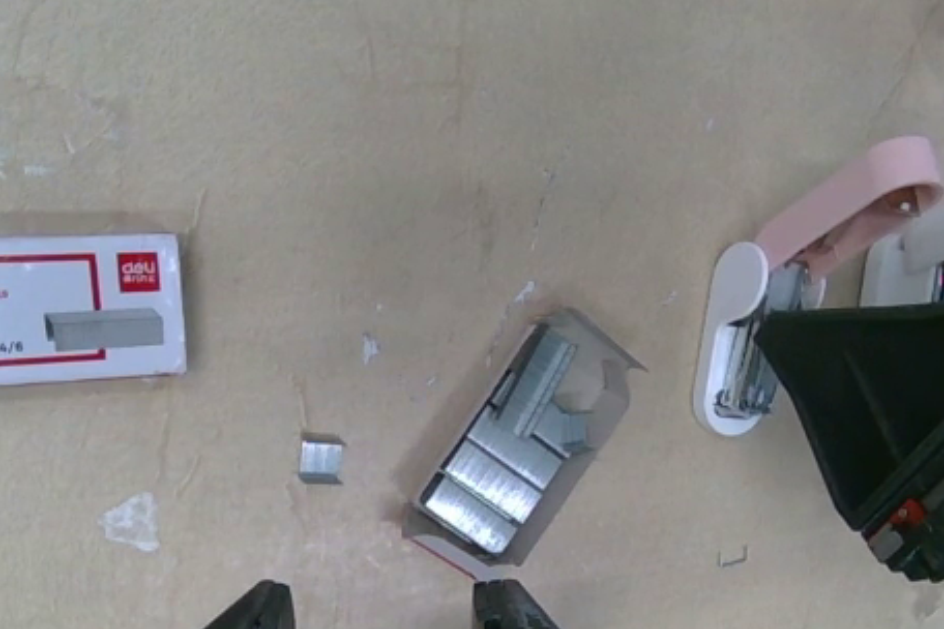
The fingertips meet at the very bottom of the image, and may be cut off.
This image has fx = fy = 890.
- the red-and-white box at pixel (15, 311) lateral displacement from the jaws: 96 millimeters to the left.
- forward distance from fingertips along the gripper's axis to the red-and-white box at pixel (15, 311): 90 millimeters.
